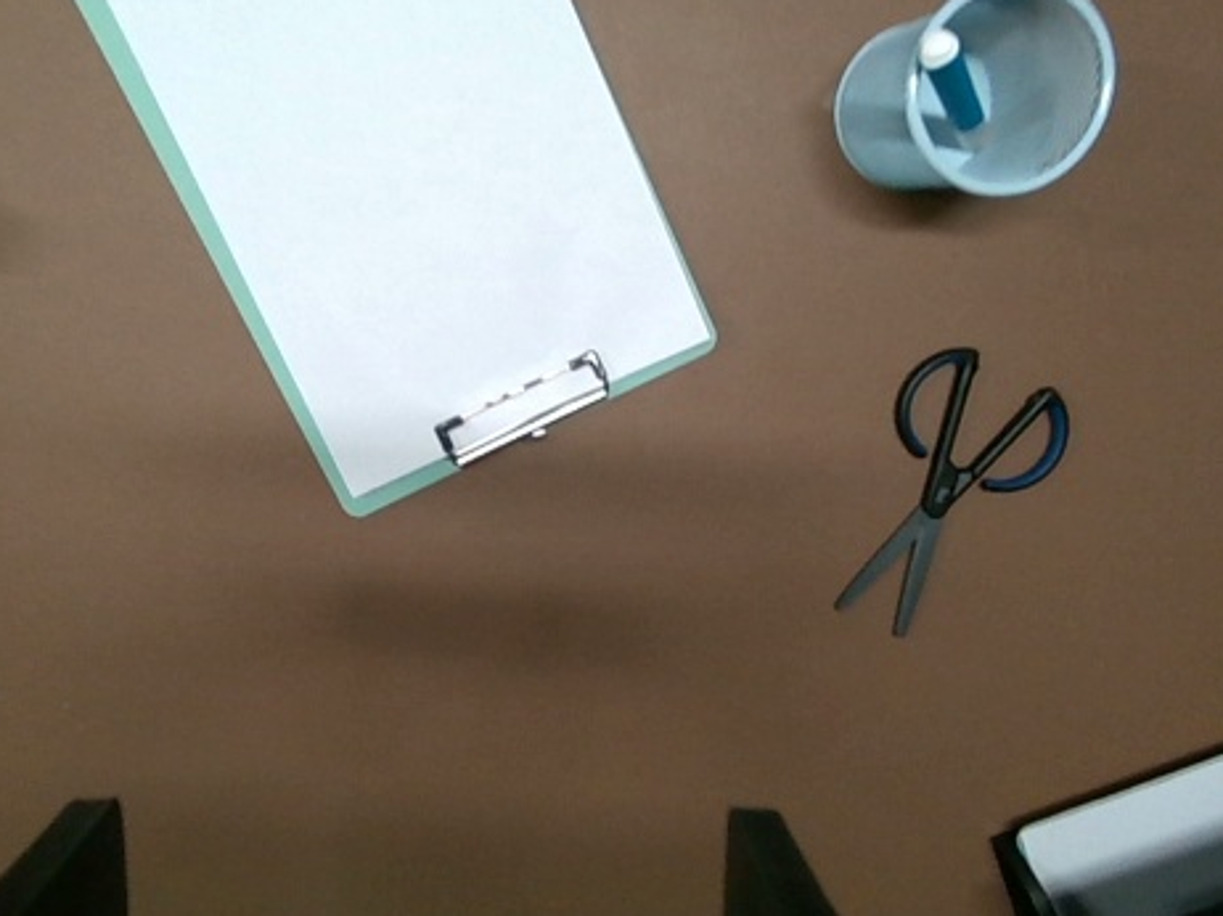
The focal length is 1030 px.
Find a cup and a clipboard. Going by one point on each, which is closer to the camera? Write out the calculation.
Cup: pixel (1039, 56), depth ≈ 46.3 cm
Clipboard: pixel (350, 56), depth ≈ 51.3 cm
Comparison: 46.3 < 51.3
Closer: cup
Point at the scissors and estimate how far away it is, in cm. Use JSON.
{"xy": [946, 483], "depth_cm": 55.9}
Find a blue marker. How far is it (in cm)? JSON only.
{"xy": [938, 51], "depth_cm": 40.9}
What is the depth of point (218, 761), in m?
0.589
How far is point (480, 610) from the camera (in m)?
0.574
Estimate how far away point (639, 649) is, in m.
0.580
